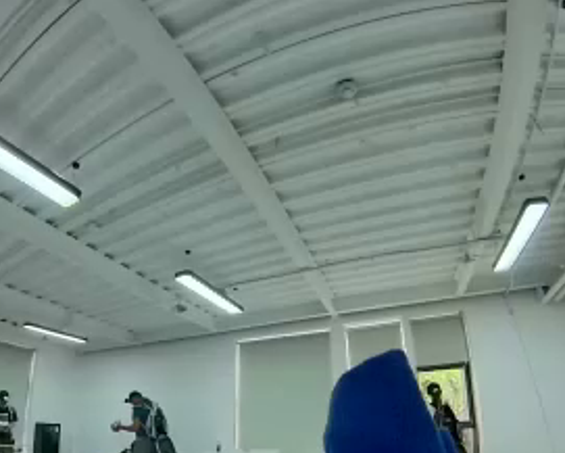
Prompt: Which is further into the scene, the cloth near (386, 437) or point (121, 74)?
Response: Point (121, 74) is deeper.

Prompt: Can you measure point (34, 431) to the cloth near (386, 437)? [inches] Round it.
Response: About 263 in, straight-line.

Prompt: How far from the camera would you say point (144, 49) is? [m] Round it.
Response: 1.47 m or so.

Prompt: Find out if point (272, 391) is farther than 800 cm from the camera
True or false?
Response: False

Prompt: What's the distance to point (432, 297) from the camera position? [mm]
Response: Roughly 4069 mm from the viewpoint.

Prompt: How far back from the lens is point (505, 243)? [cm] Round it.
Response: Point (505, 243) sits about 270 cm away.

